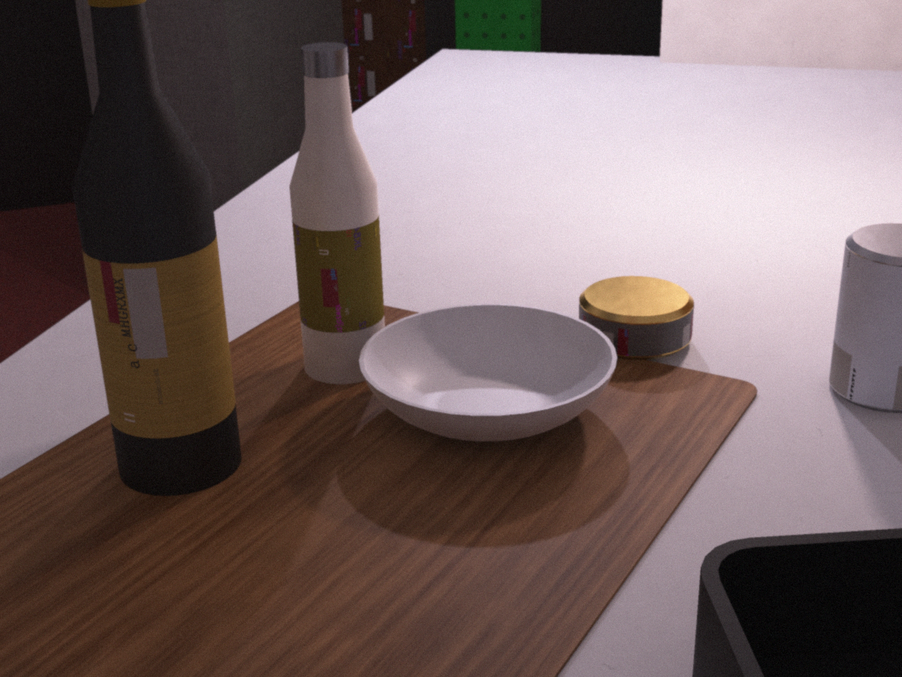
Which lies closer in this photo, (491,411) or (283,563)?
(283,563)

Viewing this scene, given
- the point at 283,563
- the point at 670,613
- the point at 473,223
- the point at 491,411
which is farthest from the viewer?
the point at 473,223

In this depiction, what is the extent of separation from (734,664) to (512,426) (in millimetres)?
265

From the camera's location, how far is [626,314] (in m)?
0.866

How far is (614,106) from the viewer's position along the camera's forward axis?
1.559 metres

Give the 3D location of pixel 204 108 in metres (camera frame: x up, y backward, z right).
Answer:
(0.478, -2.507, -0.514)

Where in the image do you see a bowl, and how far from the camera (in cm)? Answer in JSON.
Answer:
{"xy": [488, 369], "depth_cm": 85.6}

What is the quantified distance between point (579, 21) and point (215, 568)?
11.233ft

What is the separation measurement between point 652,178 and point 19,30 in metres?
2.555

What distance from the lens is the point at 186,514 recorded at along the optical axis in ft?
2.320

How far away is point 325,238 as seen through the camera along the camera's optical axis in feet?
2.653

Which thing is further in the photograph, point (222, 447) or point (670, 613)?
point (222, 447)

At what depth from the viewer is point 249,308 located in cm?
98.8

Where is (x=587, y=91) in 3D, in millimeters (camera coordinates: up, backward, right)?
(336, -1637, 185)

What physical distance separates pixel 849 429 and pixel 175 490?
16.96 inches

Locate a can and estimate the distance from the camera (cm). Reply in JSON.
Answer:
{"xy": [640, 315], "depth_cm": 86.4}

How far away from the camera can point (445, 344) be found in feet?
2.832

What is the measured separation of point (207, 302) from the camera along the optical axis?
2.275 ft

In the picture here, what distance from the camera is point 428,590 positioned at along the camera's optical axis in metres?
0.635
